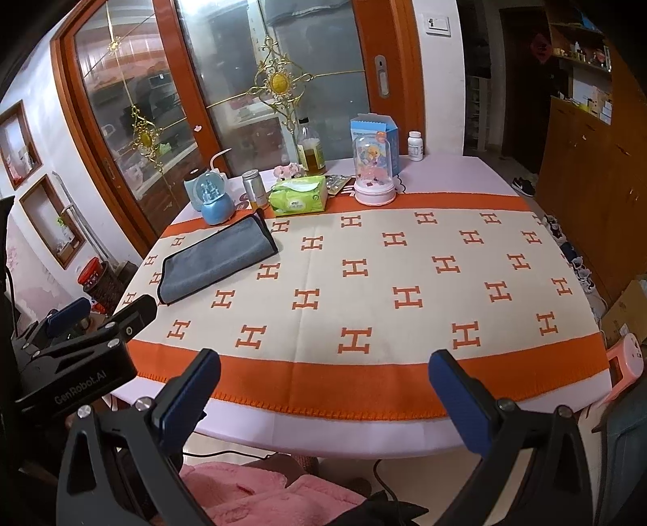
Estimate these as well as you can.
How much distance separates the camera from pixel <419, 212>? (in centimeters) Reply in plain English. Pixel <419, 212> is at a depth of 54.6 centimeters.
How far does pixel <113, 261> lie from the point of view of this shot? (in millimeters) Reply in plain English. Pixel <113, 261> is at a depth of 1333 millimeters.
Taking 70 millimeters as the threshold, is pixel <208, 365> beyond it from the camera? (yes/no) Yes.
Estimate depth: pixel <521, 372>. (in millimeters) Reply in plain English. The distance between the lens and pixel <521, 372> is 263 millimeters.
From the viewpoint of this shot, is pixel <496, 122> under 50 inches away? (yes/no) No.
